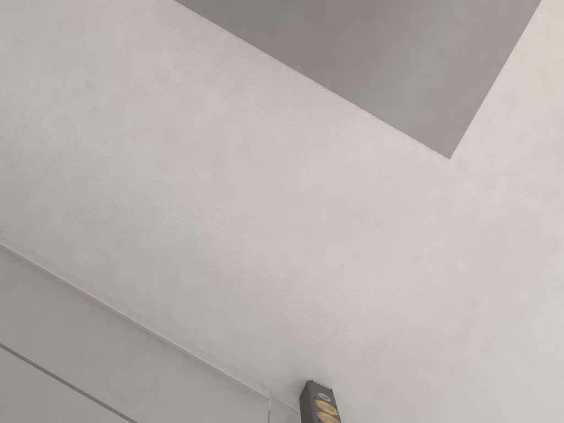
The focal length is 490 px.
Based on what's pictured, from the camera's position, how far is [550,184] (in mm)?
2642

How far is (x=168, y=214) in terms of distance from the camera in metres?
2.64

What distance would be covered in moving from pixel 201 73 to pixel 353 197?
3.47 ft

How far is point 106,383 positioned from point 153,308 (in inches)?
33.1

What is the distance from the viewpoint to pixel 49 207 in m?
2.64

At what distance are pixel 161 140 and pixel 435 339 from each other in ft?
6.02

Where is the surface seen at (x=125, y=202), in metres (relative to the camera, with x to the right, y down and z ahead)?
(-0.85, -0.05, 2.64)

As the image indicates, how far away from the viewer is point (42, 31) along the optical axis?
2.64 meters

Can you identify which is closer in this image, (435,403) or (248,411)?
(248,411)

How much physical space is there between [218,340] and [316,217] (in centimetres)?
85

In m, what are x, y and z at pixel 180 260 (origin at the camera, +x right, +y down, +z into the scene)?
(-0.55, 0.26, 2.64)

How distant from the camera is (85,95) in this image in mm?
2640

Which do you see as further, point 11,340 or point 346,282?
point 346,282

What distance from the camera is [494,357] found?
8.66 feet

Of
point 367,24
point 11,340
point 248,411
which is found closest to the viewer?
point 11,340

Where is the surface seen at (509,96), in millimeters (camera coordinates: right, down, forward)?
(1229, -621, 2642)

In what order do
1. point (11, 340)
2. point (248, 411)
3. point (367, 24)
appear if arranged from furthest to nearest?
point (367, 24) > point (248, 411) > point (11, 340)

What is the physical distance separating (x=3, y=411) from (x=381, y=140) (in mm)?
2063

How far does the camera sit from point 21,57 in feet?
8.66

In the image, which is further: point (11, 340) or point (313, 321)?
point (313, 321)

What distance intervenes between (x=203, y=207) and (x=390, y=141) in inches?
42.3

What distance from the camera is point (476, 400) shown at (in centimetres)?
264

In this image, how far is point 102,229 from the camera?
2641 mm
